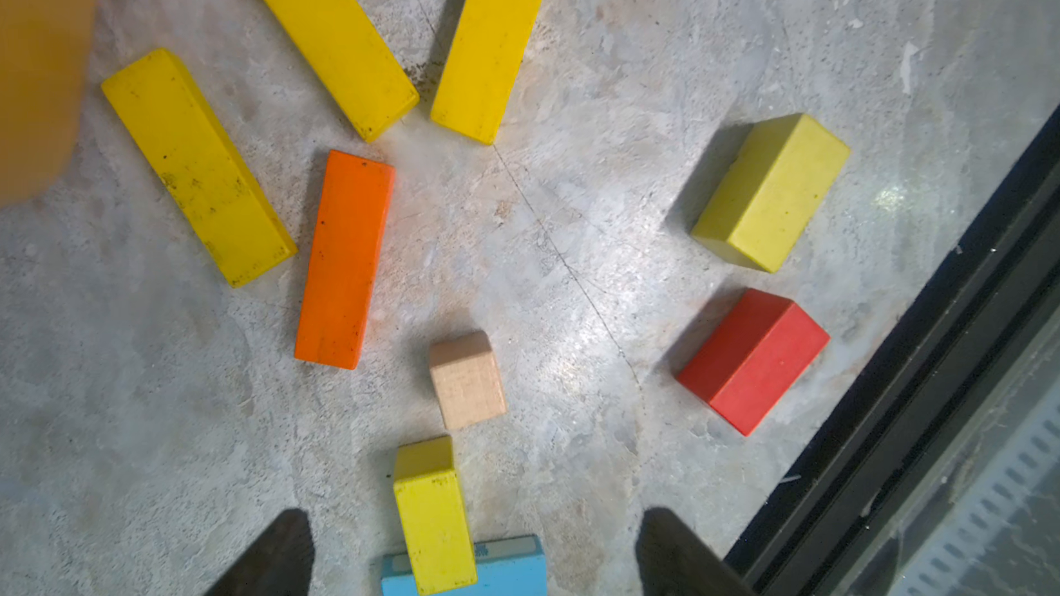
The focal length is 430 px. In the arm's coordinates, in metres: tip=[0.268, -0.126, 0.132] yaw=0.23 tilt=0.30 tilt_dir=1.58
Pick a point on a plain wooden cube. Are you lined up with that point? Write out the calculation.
Plain wooden cube: pixel (467, 379)
Going straight down, the gripper lands at: (461, 360)
Gap right in the image ≈ 0.002 m
Gap up in the image ≈ -0.009 m
Image right, in the arm's axes = (cos(yaw), sin(yaw)) = (cos(0.23), sin(0.23)) = (0.974, 0.228)
Image up, in the arm's axes = (-sin(yaw), cos(yaw)) = (-0.228, 0.974)
Move = gap right × image right + gap up × image up = 0.002 × (0.974, 0.228) + (-0.009) × (-0.228, 0.974) = (0.004, -0.008) m
Target = tip + move = (0.268, -0.126) + (0.004, -0.008) = (0.272, -0.134) m
Distance to move = √(0.004² + (-0.008)²) = 0.009 m
Lined up (within 0.02 m)? 0.009 < 0.02, so yes
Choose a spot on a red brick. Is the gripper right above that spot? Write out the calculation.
Red brick: pixel (753, 360)
Going straight down, the gripper lands at: (461, 360)
Gap right in the image ≈ 0.134 m
Gap up in the image ≈ -0.006 m
Image right, in the arm's axes = (cos(yaw), sin(yaw)) = (cos(0.23), sin(0.23)) = (0.974, 0.228)
Image up, in the arm's axes = (-sin(yaw), cos(yaw)) = (-0.228, 0.974)
Move = gap right × image right + gap up × image up = 0.134 × (0.974, 0.228) + (-0.006) × (-0.228, 0.974) = (0.132, 0.025) m
Target = tip + move = (0.268, -0.126) + (0.132, 0.025) = (0.400, -0.101) m
Distance to move = √(0.132² + 0.025²) = 0.134 m
Lined up (within 0.02 m)? 0.134 ≥ 0.02, so no
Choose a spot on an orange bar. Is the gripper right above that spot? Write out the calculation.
Orange bar: pixel (344, 259)
Going straight down, the gripper lands at: (461, 360)
Gap right in the image ≈ -0.050 m
Gap up in the image ≈ 0.040 m
Image right, in the arm's axes = (cos(yaw), sin(yaw)) = (cos(0.23), sin(0.23)) = (0.974, 0.228)
Image up, in the arm's axes = (-sin(yaw), cos(yaw)) = (-0.228, 0.974)
Move = gap right × image right + gap up × image up = -0.050 × (0.974, 0.228) + 0.040 × (-0.228, 0.974) = (-0.058, 0.028) m
Target = tip + move = (0.268, -0.126) + (-0.058, 0.028) = (0.210, -0.098) m
Distance to move = √((-0.058)² + 0.028²) = 0.064 m
Lined up (within 0.02 m)? 0.064 ≥ 0.02, so no
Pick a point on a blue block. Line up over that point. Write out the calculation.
Blue block: pixel (508, 586)
Going straight down, the gripper lands at: (461, 360)
Gap right in the image ≈ 0.023 m
Gap up in the image ≈ -0.121 m
Image right, in the arm's axes = (cos(yaw), sin(yaw)) = (cos(0.23), sin(0.23)) = (0.974, 0.228)
Image up, in the arm's axes = (-sin(yaw), cos(yaw)) = (-0.228, 0.974)
Move = gap right × image right + gap up × image up = 0.023 × (0.974, 0.228) + (-0.121) × (-0.228, 0.974) = (0.050, -0.113) m
Target = tip + move = (0.268, -0.126) + (0.050, -0.113) = (0.318, -0.239) m
Distance to move = √(0.050² + (-0.113)²) = 0.124 m
Already lined up (within 0.02 m)? 0.124 ≥ 0.02, so no
